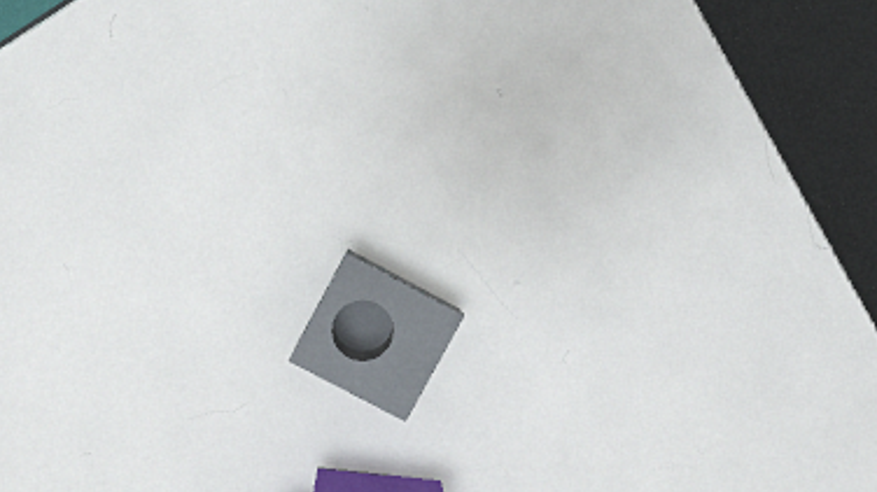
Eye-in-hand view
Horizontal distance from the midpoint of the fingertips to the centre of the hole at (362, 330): 2 cm
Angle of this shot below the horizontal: 84°
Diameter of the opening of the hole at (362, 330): 3 cm
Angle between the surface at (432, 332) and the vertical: 90°
